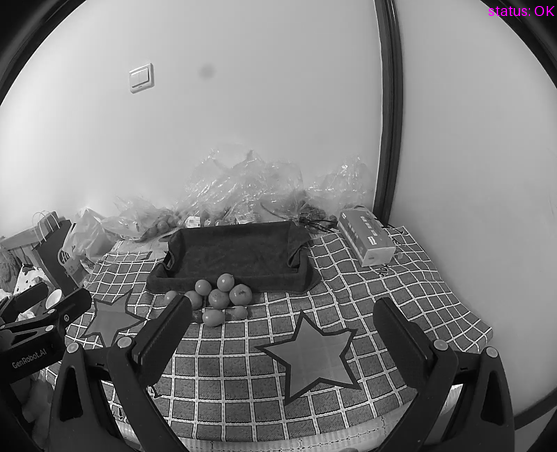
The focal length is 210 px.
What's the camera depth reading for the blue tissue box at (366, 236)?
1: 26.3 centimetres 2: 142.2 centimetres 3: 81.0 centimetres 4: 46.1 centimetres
4
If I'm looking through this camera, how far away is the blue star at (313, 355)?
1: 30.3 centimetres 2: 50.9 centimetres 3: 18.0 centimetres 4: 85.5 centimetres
1
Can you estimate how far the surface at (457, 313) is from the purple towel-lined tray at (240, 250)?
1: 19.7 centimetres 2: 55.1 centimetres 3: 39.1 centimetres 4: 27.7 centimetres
2
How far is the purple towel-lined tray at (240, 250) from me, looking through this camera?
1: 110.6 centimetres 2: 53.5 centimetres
2
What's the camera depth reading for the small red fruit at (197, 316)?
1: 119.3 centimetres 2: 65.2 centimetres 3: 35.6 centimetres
3
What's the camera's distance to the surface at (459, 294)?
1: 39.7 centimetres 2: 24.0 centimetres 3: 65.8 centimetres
1
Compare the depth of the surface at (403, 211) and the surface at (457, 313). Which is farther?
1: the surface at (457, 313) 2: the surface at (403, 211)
2
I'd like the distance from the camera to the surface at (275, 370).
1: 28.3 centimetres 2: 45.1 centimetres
1
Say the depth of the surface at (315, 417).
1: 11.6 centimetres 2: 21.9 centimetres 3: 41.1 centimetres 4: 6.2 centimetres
2
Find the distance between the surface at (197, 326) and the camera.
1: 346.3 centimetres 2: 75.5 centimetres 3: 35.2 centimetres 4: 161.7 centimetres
3
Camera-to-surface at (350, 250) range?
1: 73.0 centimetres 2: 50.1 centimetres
2
